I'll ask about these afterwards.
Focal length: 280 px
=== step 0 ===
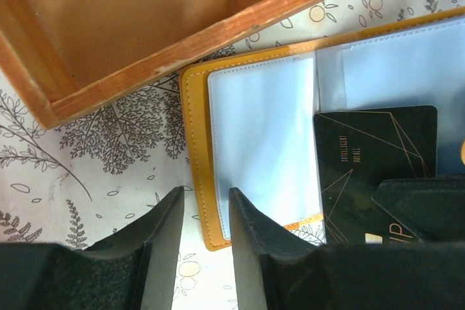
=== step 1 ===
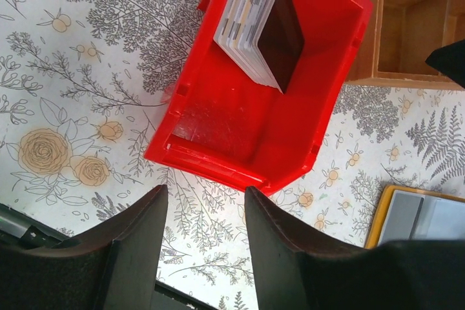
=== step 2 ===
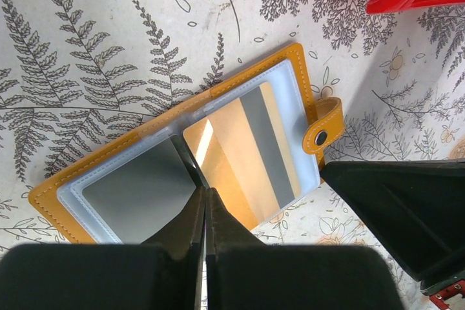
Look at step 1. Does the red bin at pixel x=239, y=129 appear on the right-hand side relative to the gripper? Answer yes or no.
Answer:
yes
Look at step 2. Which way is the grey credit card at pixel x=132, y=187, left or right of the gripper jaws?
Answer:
From what I can see, left.
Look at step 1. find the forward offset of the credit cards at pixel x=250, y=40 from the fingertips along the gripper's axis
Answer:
12.0 centimeters more.
